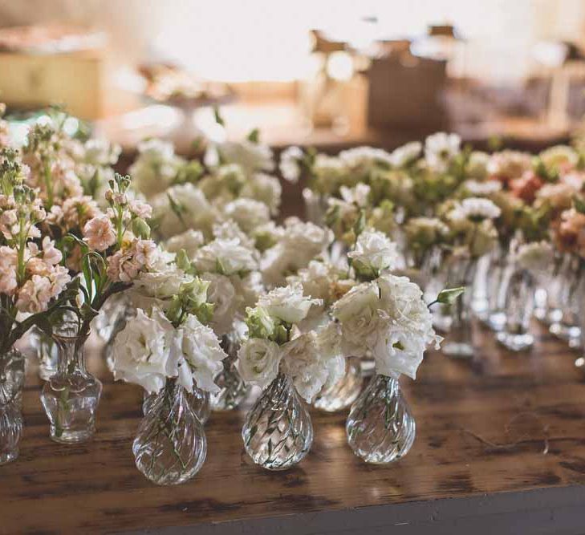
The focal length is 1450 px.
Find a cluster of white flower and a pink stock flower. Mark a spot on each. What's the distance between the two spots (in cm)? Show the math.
Cluster of white flower: pixel (289, 346), depth ≈ 130.2 cm
Pink stock flower: pixel (99, 233), depth ≈ 129.4 cm
Difference in the image plane ≈ 19.8 cm
Depth difference = 130.2 − 129.4 = 0.8 cm
Total distance = √(difference in the image plane² + depth difference²) = √(19.8² + 0.8²) = 19.8 cm
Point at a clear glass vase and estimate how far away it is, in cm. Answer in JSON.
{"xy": [71, 389], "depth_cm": 137.8}
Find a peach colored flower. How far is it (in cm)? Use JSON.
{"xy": [34, 295], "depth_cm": 126.3}
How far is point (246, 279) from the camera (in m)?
1.436
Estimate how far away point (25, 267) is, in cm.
128.1
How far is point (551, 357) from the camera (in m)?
1.683
